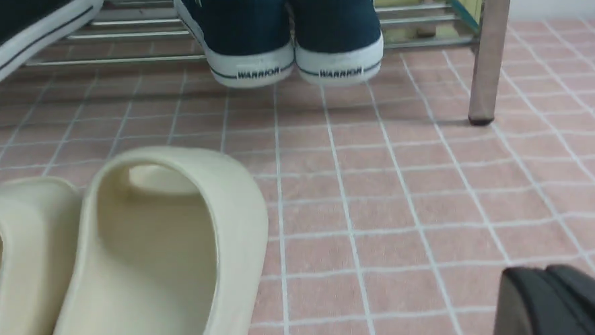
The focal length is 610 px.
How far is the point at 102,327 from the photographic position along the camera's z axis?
1.168 feet

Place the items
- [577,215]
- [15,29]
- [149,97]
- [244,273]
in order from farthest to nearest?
[149,97]
[15,29]
[577,215]
[244,273]

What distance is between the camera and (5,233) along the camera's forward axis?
34.9cm

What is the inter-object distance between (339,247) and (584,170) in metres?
0.217

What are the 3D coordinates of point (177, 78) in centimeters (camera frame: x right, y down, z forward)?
(-13.7, -10.1, 69.3)

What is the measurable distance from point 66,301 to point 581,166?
40.0 centimetres

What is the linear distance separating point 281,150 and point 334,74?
10.1 cm

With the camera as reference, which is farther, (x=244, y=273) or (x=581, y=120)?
(x=581, y=120)

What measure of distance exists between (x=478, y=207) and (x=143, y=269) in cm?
24.8

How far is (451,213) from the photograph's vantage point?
457mm

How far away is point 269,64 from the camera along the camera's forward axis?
1.595 feet

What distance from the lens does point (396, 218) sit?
0.456 m

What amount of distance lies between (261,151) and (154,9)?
0.286 m

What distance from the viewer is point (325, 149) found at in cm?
54.3

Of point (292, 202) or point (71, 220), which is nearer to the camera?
point (71, 220)

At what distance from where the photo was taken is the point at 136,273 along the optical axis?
391mm

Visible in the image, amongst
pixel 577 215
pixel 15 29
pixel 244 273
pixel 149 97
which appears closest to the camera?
pixel 244 273

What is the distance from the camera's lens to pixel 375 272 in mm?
407

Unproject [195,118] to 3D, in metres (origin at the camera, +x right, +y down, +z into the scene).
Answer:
(-0.102, -0.049, 0.609)

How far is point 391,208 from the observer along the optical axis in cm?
46.6

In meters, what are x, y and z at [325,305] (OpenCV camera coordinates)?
(0.018, 0.086, 0.385)

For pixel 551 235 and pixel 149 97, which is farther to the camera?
pixel 149 97

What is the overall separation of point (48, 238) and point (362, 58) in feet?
0.861
